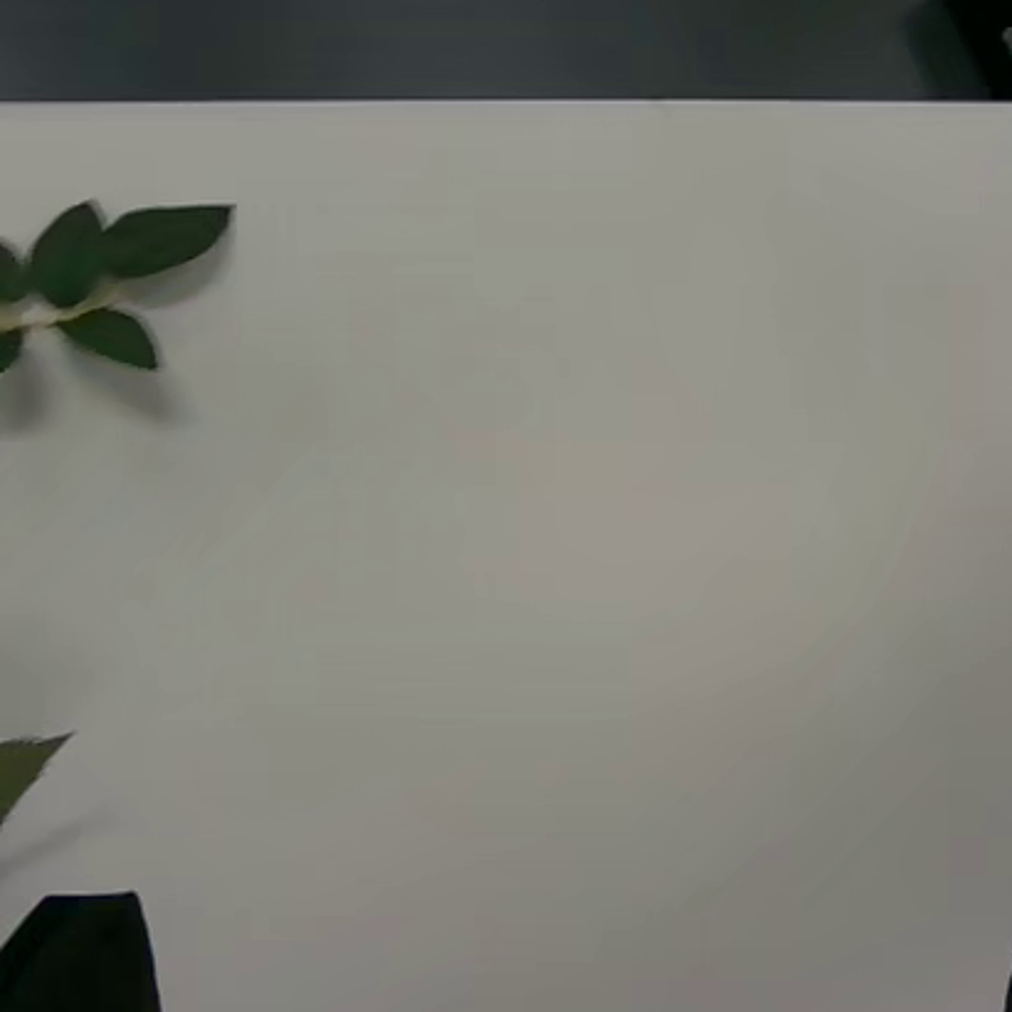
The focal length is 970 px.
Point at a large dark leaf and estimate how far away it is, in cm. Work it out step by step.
Pixel: (149, 240)
Edges: (101, 253), (228, 221)
Size in pixels = √((228 - 101)² + (253 - 221)²) = 131 px
True size ≈ 6.2 cm
Depth = focal length · true size / size in pixels = 970 · 6.2 / 131 = 45.9 cm
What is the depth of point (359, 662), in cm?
42.3
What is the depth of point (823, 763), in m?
0.49
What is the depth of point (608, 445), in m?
0.52
